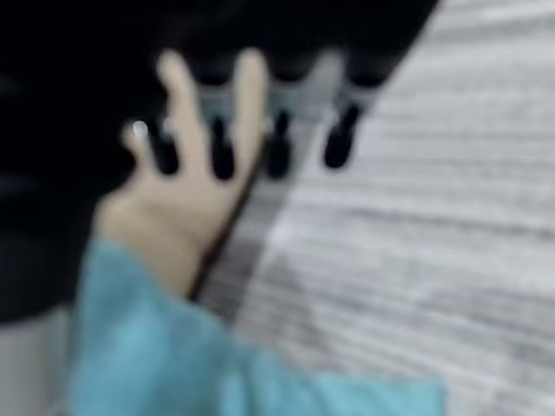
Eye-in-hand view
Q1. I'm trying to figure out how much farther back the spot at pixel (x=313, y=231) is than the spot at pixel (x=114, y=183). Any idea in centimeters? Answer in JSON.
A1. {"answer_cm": 41.6}

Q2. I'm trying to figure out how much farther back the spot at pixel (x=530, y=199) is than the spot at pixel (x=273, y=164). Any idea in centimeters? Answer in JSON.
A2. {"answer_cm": 21.1}

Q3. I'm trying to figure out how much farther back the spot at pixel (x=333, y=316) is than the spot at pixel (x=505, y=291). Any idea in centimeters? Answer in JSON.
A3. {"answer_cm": 7.9}

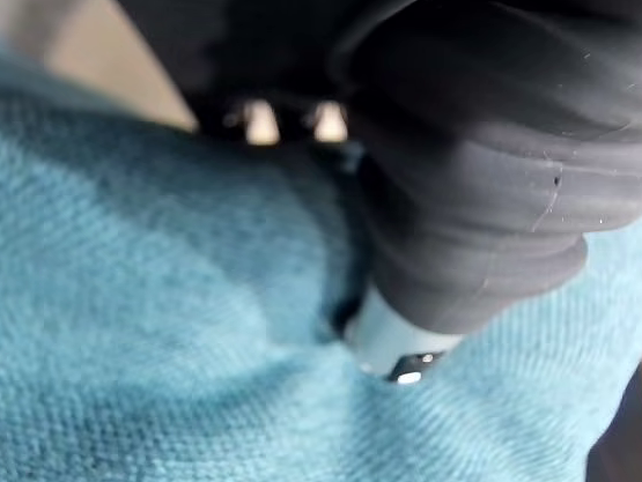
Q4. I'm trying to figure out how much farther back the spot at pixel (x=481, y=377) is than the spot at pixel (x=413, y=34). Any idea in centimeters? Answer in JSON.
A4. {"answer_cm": 2.7}

